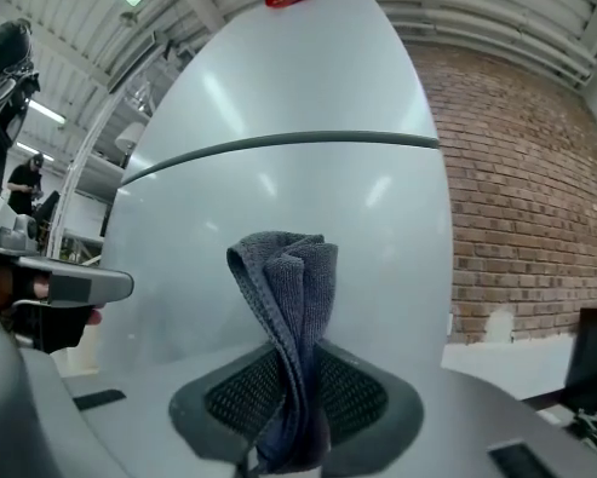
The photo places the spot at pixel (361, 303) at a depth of 12.4cm.
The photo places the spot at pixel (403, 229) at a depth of 12.9cm.
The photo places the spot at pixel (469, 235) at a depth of 58.6cm.
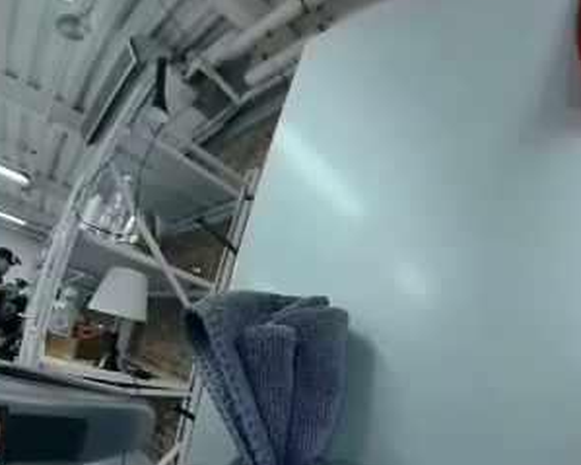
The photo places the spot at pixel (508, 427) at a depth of 7.0cm.
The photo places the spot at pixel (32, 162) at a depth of 323.9cm.
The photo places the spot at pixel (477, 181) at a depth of 12.0cm.
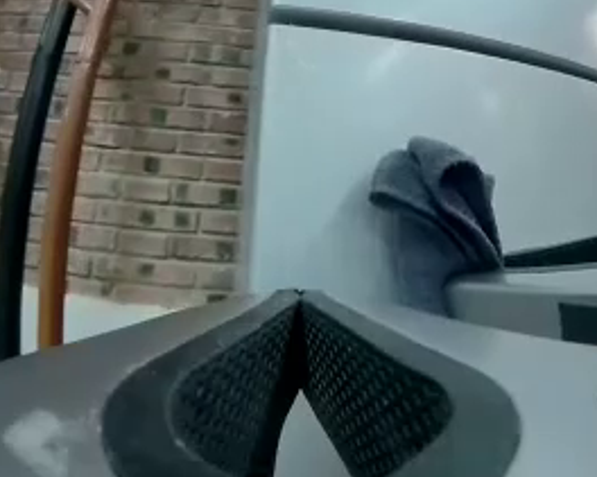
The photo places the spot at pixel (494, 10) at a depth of 19.9cm.
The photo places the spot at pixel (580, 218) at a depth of 22.2cm.
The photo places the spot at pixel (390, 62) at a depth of 18.5cm.
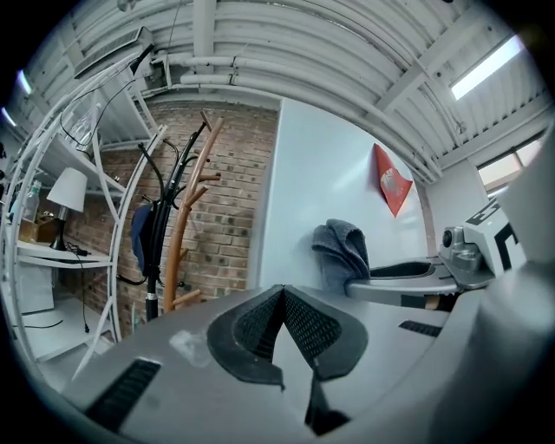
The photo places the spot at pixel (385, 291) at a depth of 8.4cm.
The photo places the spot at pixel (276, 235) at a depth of 15.3cm.
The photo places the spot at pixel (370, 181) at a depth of 22.7cm.
